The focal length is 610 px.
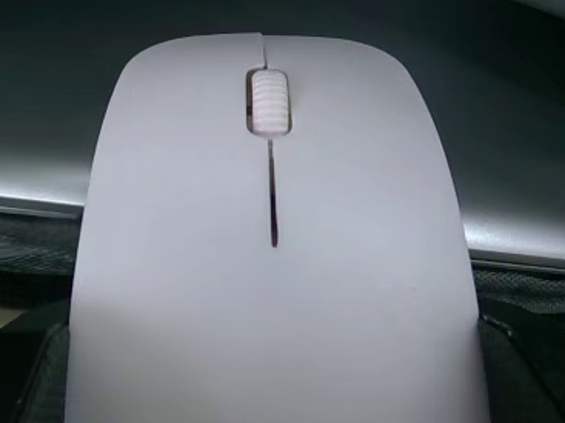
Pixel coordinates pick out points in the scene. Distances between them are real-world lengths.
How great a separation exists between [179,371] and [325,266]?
0.92 inches

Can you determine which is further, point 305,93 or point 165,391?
point 305,93

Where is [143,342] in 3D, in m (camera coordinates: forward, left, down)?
(0.073, 0.017, 0.016)

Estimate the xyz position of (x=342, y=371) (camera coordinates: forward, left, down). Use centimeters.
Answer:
(7.4, -0.7, 2.0)

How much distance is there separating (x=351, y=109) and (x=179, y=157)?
0.028m

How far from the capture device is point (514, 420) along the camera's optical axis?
0.070 m

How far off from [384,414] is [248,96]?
5.1 centimetres

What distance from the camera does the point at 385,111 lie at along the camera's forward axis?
0.098m

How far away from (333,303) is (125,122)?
0.043 meters

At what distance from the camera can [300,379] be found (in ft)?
0.240

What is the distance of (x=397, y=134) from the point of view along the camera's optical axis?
9.5 cm

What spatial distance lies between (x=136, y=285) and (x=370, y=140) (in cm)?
4.1

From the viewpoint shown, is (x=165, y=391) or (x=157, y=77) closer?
(x=165, y=391)

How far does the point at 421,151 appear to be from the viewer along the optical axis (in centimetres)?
9.4

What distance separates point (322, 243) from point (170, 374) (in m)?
0.027

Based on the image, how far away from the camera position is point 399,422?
73 millimetres

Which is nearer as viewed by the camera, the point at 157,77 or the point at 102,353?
the point at 102,353

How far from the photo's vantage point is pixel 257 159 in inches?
3.47

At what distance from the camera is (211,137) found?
0.296 feet

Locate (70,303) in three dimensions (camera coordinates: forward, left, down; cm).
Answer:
(7.8, 2.9, 1.2)

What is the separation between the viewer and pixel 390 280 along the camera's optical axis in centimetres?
8.0
